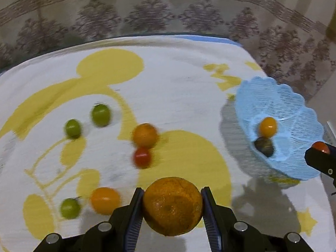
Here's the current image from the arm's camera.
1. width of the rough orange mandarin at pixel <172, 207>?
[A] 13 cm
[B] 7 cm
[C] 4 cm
C
